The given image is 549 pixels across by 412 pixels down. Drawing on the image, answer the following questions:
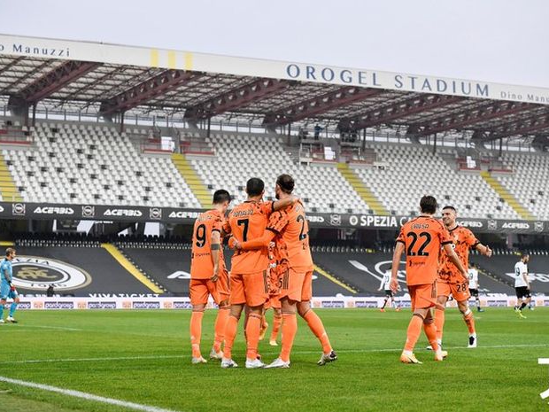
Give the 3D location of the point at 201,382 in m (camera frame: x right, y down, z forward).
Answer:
(-0.84, 2.02, 11.13)

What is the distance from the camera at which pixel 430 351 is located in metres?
16.2

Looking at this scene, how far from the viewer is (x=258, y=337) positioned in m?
12.9

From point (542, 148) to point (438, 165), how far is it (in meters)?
11.0

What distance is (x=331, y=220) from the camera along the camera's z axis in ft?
190

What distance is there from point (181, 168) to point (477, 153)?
23.6 m

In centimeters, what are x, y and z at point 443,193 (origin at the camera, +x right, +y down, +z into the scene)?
(1135, -83, 6554)

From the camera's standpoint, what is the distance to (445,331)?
2315 cm

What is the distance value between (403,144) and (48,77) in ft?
89.9

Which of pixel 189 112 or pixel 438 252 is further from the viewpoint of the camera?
pixel 189 112

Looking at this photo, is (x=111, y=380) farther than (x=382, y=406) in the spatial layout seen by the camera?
Yes

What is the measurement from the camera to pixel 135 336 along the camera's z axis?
20.8 meters

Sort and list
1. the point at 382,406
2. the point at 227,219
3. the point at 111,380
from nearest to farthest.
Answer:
the point at 382,406, the point at 111,380, the point at 227,219

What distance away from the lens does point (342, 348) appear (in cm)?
1690

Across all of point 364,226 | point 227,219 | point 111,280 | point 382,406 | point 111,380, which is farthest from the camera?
point 364,226

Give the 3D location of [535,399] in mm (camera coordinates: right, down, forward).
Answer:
(2568, 1901, 9602)

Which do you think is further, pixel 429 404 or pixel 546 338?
pixel 546 338

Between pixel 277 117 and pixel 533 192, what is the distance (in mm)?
19762

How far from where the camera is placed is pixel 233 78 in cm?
5308

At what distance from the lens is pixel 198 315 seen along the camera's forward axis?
46.5 feet

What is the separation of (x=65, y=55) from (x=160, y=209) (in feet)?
37.2

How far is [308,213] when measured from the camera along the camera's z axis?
57.5 meters

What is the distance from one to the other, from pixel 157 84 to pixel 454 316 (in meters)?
25.1
